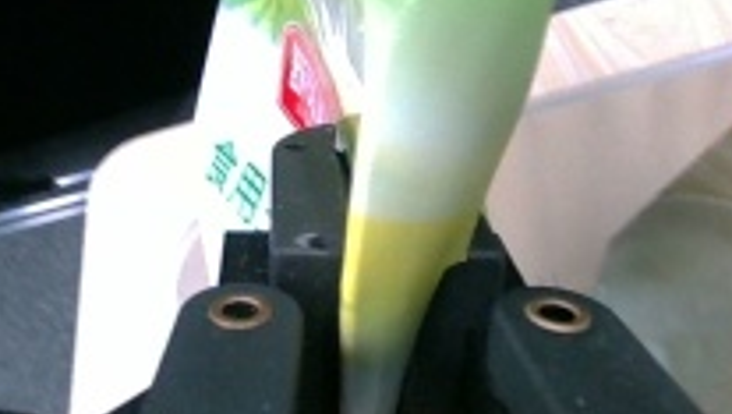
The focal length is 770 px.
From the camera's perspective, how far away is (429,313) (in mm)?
83

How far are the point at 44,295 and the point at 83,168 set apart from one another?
0.653ft

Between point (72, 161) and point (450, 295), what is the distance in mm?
1125

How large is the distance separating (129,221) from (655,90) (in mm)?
213

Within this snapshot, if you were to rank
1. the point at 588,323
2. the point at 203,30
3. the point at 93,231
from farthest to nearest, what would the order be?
1. the point at 203,30
2. the point at 93,231
3. the point at 588,323

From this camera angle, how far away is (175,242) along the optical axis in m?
0.305

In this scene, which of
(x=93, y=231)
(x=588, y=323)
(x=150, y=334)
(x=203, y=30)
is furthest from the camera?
(x=203, y=30)

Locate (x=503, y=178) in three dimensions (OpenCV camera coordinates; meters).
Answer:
(0.035, -0.008, 0.206)

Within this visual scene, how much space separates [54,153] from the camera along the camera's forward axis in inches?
42.54

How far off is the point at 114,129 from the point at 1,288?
0.305m

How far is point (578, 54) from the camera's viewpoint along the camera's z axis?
311 millimetres

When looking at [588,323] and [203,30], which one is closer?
[588,323]

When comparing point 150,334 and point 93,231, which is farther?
point 93,231

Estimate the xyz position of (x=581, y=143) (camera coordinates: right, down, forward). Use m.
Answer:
(0.053, -0.016, 0.198)

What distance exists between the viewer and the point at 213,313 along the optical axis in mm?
74

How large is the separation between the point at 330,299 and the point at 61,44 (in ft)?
3.005

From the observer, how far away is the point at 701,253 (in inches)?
7.01

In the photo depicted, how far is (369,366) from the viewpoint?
84 mm

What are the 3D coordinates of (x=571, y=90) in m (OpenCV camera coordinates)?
(0.048, -0.028, 0.188)

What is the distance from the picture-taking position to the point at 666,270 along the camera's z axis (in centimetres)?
18.6

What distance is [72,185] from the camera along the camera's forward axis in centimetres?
117.0

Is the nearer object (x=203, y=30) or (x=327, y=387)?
(x=327, y=387)

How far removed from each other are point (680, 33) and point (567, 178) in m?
0.132
